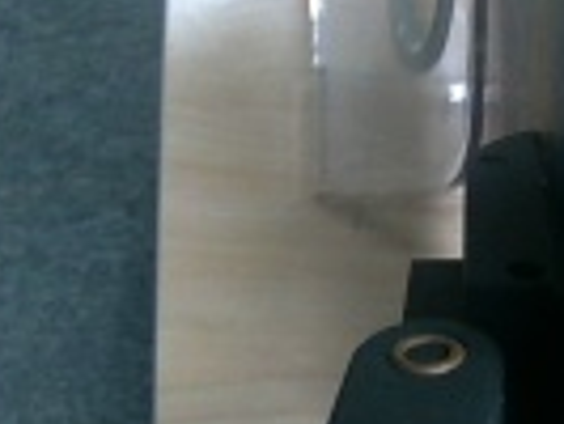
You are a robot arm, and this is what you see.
Prompt: Please tell me the depth of the spot at (53, 44) as seen from the camera.
a) 45.0 cm
b) 442.7 cm
c) 206.7 cm
d) 96.5 cm
Response: d)

Prompt: What depth would a depth sensor at the camera report for the spot at (209, 14)?
a) 17.9 cm
b) 34.2 cm
Response: b)

Prompt: Measure how far the spot at (286, 154) and the spot at (129, 53) are from each other.
a) 23.6 cm
b) 66.1 cm
c) 46.9 cm
d) 33.2 cm
Response: b)

Prompt: What's the z-distance of the spot at (527, 286) from the camera?
a) 16.5 cm
b) 33.9 cm
c) 3.9 cm
d) 8.0 cm
Response: d)

